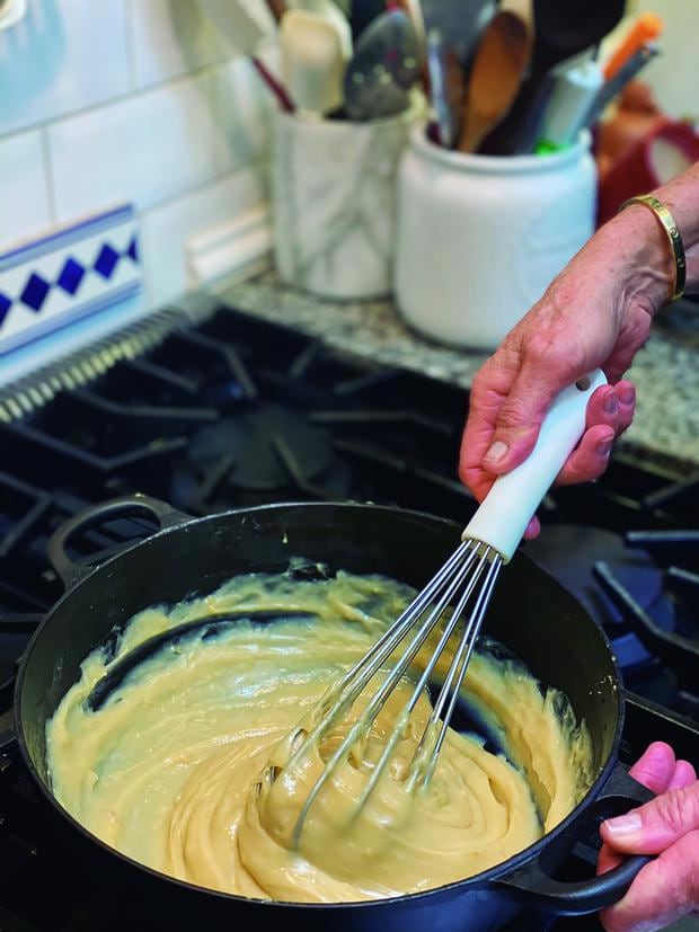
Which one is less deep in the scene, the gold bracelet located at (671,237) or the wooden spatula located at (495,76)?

From the camera's viewpoint, the closer of the gold bracelet located at (671,237) and the wooden spatula located at (495,76) is the gold bracelet.

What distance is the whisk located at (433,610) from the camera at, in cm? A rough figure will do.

In camera coordinates, the whisk located at (433,610) has a depth of 86 cm.

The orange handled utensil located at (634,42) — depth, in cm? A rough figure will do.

The orange handled utensil located at (634,42) sits 117 cm from the camera.

